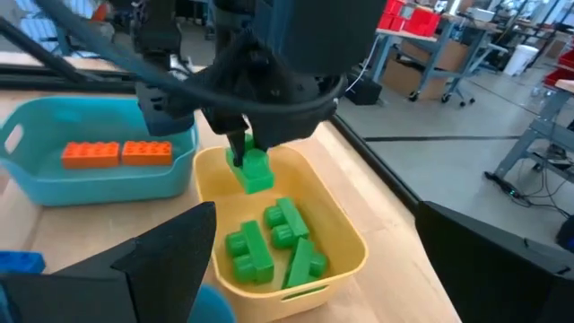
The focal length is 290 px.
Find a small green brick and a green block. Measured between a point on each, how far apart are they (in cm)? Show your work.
Small green brick: at (308, 266), depth ≈ 29.9 cm
Green block: at (246, 246), depth ≈ 30.8 cm
Gap in the image plane ≈ 6.8 cm
Depth gap = 30.8 - 29.9 = 0.9 cm
Total distance = sqrt(gap in the image plane^2 + depth gap^2) = sqrt(6.8^2 + 0.9^2) = 6.9 cm
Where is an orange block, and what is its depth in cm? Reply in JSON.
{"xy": [86, 155], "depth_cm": 37.3}
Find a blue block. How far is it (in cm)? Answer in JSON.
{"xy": [19, 261], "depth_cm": 25.3}
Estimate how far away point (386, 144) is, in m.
2.456
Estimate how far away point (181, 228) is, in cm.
8.0
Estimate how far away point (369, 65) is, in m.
3.401
